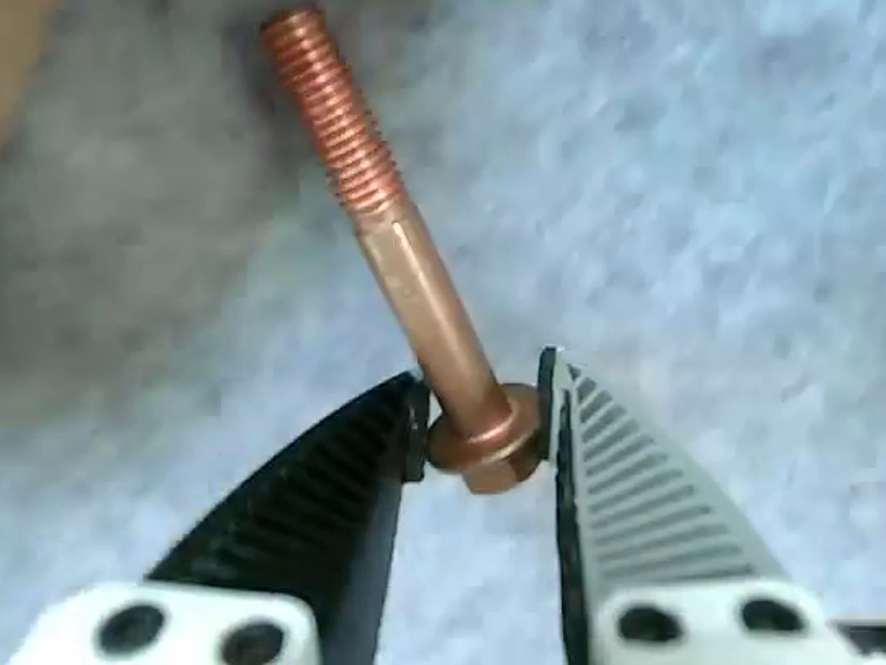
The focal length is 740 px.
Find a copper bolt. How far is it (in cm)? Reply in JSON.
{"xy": [403, 248], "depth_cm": 10.2}
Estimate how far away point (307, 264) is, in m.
0.120
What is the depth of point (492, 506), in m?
0.161
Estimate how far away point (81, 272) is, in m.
0.118
